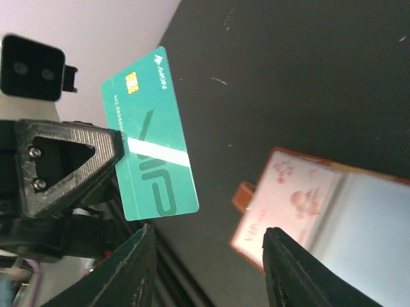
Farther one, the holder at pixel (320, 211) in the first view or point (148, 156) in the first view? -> the holder at pixel (320, 211) in the first view
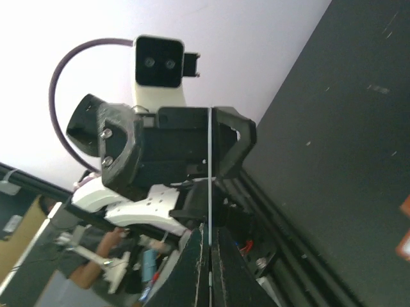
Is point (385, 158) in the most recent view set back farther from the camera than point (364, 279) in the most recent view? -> yes
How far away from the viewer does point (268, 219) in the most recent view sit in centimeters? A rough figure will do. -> 44 cm
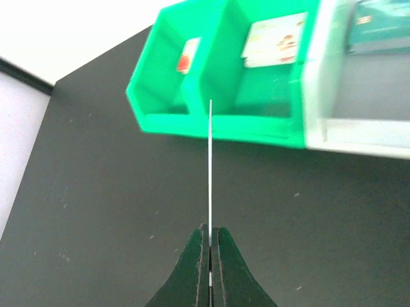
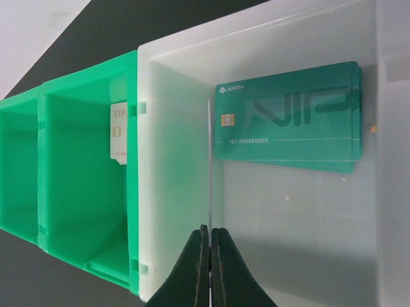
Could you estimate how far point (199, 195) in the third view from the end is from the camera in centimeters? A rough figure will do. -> 41 cm
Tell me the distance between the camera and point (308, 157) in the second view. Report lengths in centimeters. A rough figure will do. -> 42 cm
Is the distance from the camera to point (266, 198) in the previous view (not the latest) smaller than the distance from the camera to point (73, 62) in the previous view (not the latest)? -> yes
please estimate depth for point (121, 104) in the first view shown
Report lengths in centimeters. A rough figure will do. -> 14 cm
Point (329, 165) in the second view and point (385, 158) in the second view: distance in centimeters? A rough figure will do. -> 8 cm
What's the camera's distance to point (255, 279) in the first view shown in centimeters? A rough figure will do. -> 21 cm
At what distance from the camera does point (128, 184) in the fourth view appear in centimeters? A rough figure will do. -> 15 cm
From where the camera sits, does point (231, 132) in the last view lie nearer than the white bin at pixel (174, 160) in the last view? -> no
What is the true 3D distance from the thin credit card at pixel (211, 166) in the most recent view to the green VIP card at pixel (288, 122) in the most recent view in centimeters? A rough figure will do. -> 6 cm
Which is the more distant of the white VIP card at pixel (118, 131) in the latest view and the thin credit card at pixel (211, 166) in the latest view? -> the white VIP card
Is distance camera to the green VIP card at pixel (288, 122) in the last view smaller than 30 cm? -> yes
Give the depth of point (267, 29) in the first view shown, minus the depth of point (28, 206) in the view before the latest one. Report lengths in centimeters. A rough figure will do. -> -28 cm
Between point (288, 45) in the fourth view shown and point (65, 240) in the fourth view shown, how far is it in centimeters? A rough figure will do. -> 22 cm
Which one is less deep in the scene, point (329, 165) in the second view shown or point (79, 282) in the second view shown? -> point (329, 165) in the second view shown
